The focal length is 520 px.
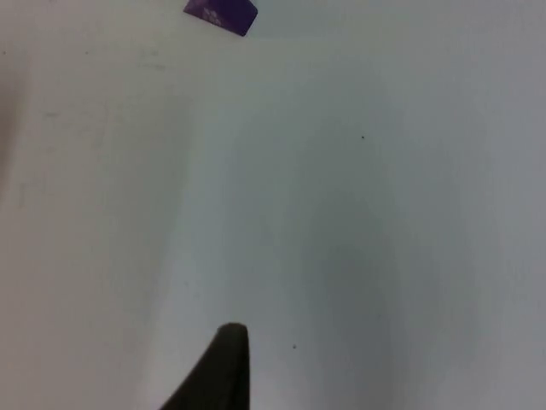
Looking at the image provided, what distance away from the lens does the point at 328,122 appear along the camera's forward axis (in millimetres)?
413

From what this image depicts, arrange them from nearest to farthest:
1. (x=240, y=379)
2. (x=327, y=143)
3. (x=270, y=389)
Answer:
(x=240, y=379) < (x=270, y=389) < (x=327, y=143)

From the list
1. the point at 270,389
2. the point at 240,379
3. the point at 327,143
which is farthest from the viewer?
the point at 327,143

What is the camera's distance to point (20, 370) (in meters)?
0.364

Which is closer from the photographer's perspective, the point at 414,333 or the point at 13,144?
the point at 414,333

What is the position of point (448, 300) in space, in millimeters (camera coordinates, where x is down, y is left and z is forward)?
(56, -124, 367)

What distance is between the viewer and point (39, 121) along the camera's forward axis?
1.387 feet

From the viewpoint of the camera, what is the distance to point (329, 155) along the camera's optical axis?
40.4 centimetres

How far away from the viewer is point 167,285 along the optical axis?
1.241 ft

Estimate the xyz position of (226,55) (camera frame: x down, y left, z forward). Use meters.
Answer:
(-0.137, 0.038, 0.435)

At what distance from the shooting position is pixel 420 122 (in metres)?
0.410

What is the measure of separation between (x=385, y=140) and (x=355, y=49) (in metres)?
0.085

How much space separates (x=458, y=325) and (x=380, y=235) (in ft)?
0.267

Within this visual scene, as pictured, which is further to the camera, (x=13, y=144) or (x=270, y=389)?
(x=13, y=144)

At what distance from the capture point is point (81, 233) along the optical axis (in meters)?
0.393

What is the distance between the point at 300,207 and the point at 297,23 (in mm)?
165

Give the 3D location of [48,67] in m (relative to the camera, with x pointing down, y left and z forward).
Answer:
(-0.128, 0.187, 0.439)

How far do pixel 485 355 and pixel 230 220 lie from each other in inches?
7.93

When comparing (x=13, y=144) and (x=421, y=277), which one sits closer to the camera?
(x=421, y=277)

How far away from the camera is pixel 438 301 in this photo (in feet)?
1.205

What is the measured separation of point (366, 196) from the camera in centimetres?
39.3

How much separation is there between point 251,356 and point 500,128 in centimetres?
25.6

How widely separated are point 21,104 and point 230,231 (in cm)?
20.5
